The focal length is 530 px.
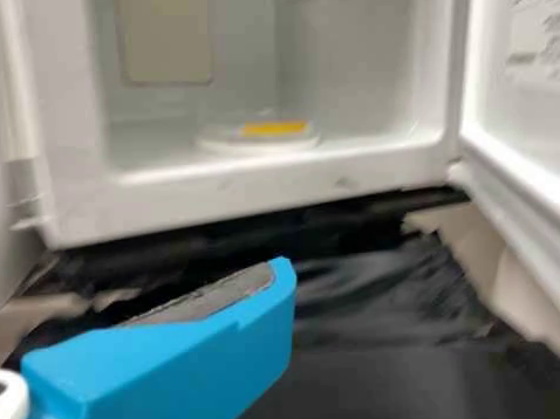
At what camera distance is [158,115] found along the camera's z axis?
52.0 cm

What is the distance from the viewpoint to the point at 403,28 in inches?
15.77

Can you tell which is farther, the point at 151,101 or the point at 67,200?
the point at 151,101

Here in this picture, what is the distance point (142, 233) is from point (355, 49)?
0.250 meters

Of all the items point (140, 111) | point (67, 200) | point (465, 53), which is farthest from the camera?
point (140, 111)

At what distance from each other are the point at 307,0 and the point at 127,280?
12.10 inches

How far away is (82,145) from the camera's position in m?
0.263

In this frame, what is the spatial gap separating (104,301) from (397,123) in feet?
0.822

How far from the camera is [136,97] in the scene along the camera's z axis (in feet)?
1.671

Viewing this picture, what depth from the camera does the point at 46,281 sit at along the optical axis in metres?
0.329

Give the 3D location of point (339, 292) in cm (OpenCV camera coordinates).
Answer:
(3.9, 5.5, 35.3)

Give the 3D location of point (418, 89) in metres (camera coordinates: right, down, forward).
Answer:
(0.104, -0.090, 0.396)

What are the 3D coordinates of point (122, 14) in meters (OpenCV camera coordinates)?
(-0.144, -0.178, 0.482)

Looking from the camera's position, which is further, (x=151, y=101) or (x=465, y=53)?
(x=151, y=101)

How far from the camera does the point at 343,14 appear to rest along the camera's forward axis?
17.48 inches

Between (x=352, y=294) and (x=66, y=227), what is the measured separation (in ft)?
0.603

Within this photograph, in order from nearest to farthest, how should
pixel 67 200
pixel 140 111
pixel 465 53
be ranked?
pixel 67 200 → pixel 465 53 → pixel 140 111

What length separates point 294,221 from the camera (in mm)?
351

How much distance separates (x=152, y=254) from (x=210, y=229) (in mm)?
38

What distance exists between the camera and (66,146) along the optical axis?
0.854ft

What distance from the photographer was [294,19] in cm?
49.8

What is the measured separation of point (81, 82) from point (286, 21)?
29.9 centimetres
